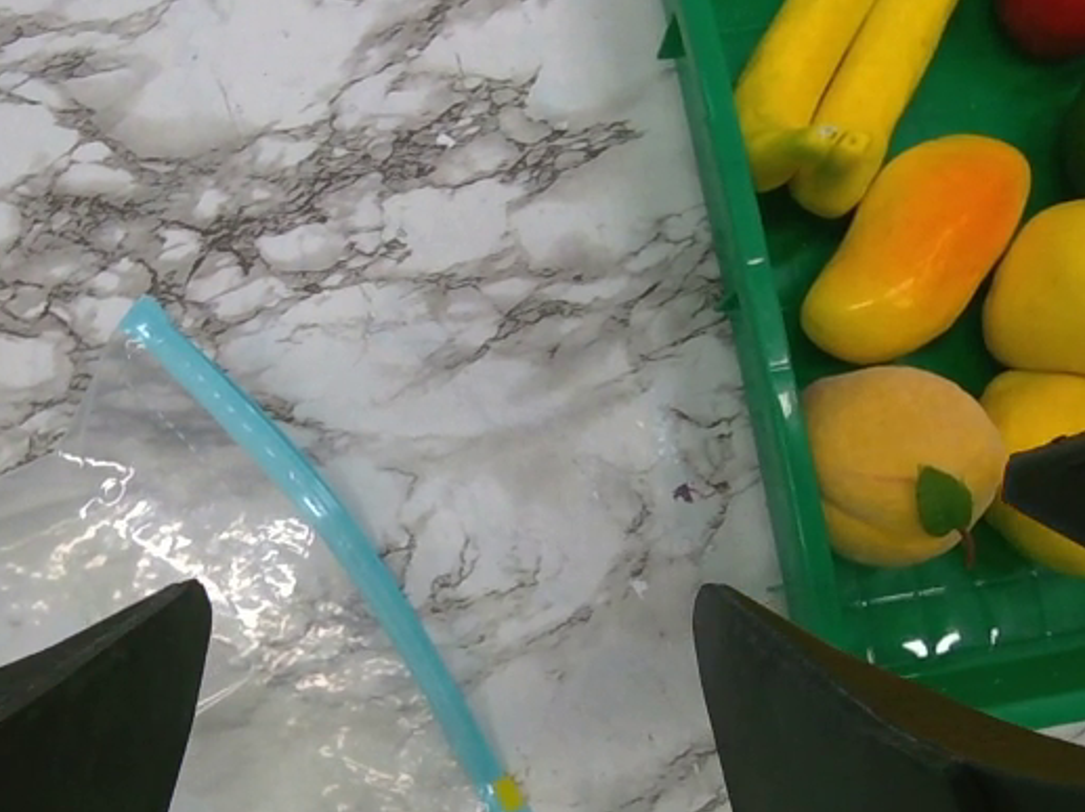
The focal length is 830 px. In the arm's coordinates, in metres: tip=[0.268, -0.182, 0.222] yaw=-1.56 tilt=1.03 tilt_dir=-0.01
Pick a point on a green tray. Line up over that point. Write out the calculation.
Green tray: pixel (1033, 645)
Spot straight below the gripper: (460, 617)
Offset right in the image ~ 0.247 m
Offset up in the image ~ -0.014 m
Image right, in the arm's axes = (cos(yaw), sin(yaw)) = (cos(-1.56), sin(-1.56)) = (0.011, -1.000)
Image up, in the arm's axes = (-sin(yaw), cos(yaw)) = (1.000, 0.011)
Move = offset right * image right + offset up * image up = 0.247 * (0.011, -1.000) + (-0.014) * (1.000, 0.011) = (-0.011, -0.247) m
New position = tip + move = (0.268, -0.182) + (-0.011, -0.247) = (0.257, -0.429) m
Length of the move = sqrt((-0.011)**2 + (-0.247)**2) = 0.247 m
Lined up already (within 0.02 m)? 0.247 >= 0.02, so no
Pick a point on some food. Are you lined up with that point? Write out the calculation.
Food: pixel (934, 223)
Spot straight below the gripper: (460, 617)
Offset right in the image ~ 0.188 m
Offset up in the image ~ 0.151 m
Image right, in the arm's axes = (cos(yaw), sin(yaw)) = (cos(-1.56), sin(-1.56)) = (0.011, -1.000)
Image up, in the arm's axes = (-sin(yaw), cos(yaw)) = (1.000, 0.011)
Move = offset right * image right + offset up * image up = 0.188 * (0.011, -1.000) + 0.151 * (1.000, 0.011) = (0.153, -0.186) m
New position = tip + move = (0.268, -0.182) + (0.153, -0.186) = (0.421, -0.368) m
Length of the move = sqrt(0.153**2 + (-0.186)**2) = 0.241 m
Lined up (within 0.02 m)? 0.241 >= 0.02, so no
